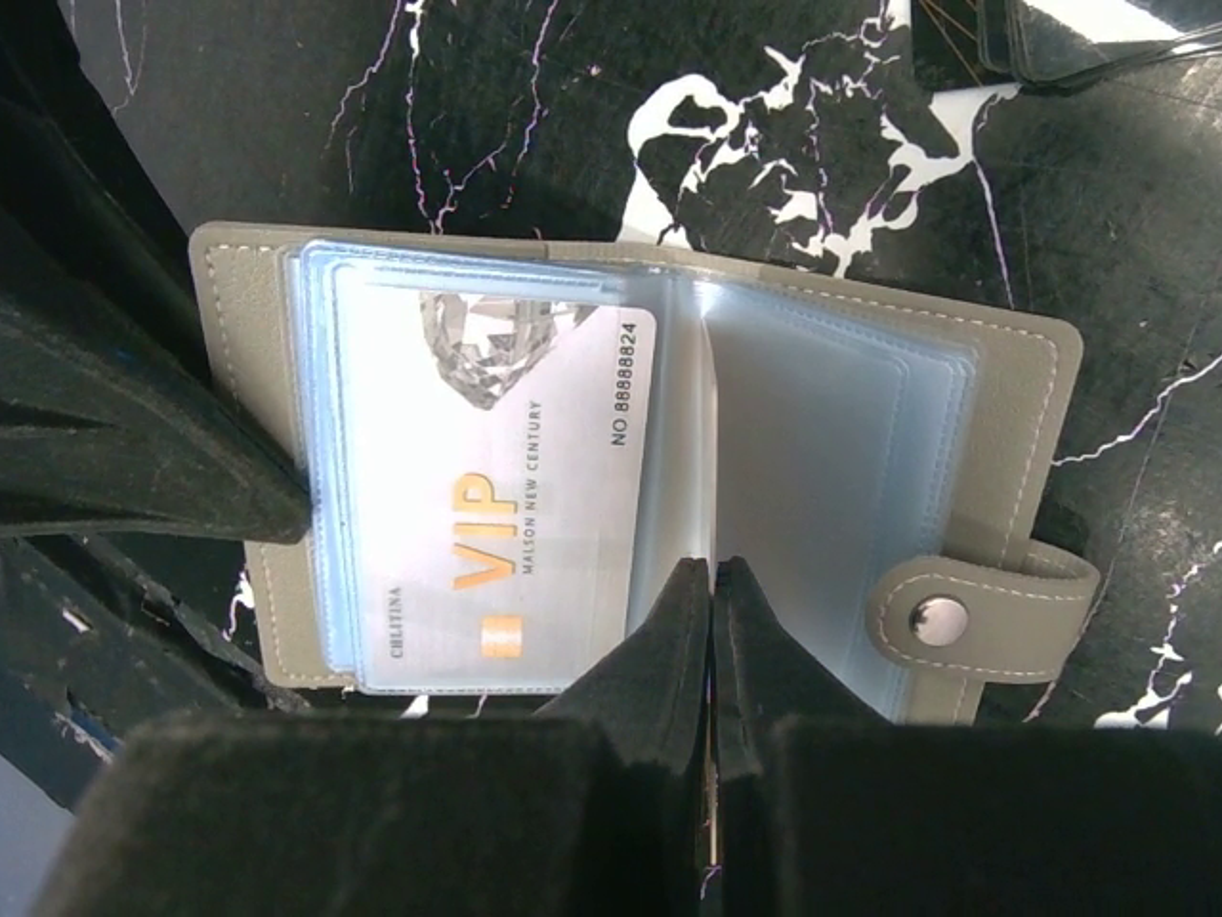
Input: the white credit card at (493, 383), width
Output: 5.7 centimeters
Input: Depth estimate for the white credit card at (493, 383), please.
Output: 15.9 centimeters
